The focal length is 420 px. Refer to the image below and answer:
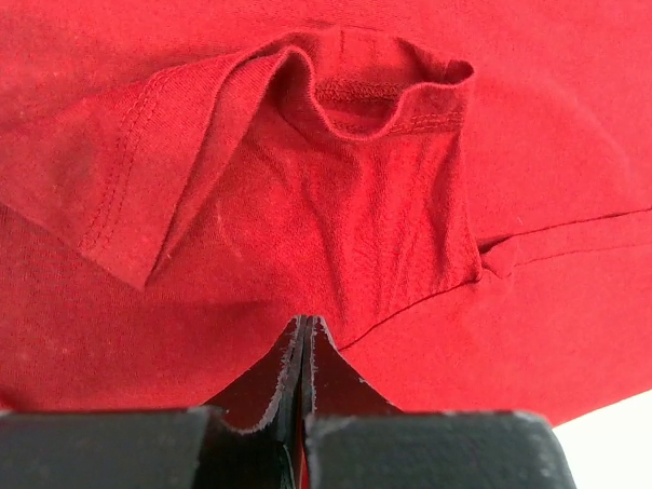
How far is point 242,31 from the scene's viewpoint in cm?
14.5

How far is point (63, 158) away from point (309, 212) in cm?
8.5

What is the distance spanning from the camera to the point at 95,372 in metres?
0.152

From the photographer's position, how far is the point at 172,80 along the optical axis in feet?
0.409

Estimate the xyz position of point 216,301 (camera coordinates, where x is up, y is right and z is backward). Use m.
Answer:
(-0.022, -0.042, -0.162)

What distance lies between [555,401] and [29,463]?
27.5 cm

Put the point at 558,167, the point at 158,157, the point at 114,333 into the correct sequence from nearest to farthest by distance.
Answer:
the point at 158,157 → the point at 114,333 → the point at 558,167

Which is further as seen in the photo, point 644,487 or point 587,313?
point 644,487

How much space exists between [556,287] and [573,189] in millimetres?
53

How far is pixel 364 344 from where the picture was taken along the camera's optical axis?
18.9 centimetres

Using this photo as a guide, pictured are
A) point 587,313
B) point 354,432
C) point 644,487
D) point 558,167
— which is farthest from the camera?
point 644,487

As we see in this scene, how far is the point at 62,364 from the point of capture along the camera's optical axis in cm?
14.7

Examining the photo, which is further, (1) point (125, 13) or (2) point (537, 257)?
(2) point (537, 257)

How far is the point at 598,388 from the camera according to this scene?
0.255 m

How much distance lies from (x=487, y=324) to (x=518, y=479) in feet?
0.642

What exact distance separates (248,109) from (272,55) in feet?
0.056

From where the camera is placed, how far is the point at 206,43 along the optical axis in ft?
0.466

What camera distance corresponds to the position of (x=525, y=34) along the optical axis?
0.613 ft

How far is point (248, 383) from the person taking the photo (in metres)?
0.087

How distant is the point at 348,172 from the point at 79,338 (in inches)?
4.59

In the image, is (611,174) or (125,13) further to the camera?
(611,174)

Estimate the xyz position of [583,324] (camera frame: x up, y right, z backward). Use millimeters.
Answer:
(-46, 150, -240)

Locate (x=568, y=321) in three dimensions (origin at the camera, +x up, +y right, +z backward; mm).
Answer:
(-44, 138, -235)
